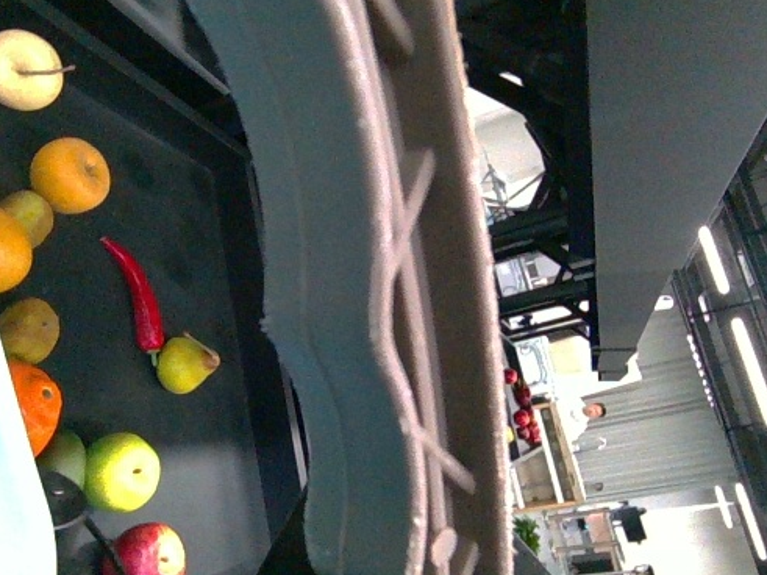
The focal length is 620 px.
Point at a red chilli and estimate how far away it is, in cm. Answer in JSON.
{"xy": [136, 296], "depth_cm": 76.3}
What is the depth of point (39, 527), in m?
0.21
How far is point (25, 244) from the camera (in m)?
0.56
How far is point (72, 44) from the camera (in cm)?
71.0
